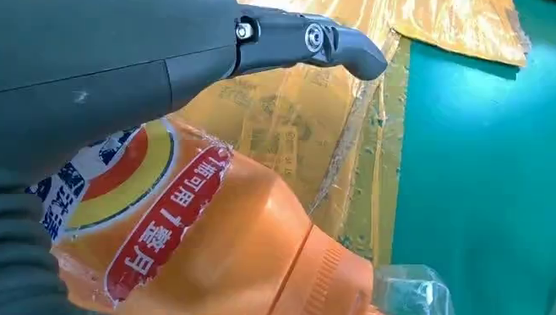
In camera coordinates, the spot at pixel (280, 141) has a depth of 7.1 inches.
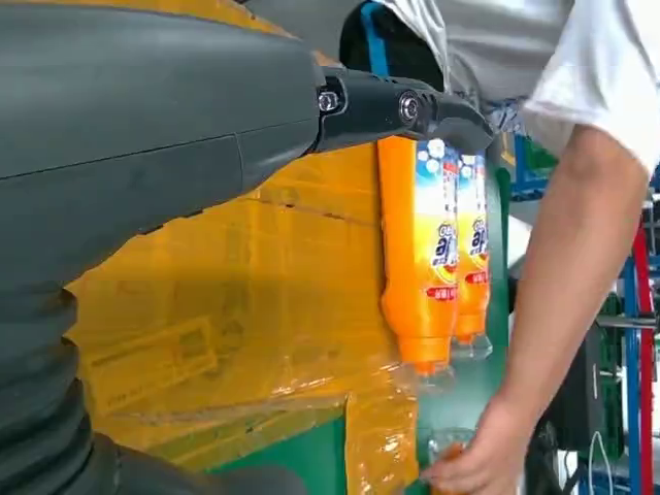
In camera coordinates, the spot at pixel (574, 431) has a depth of 27.2 inches.
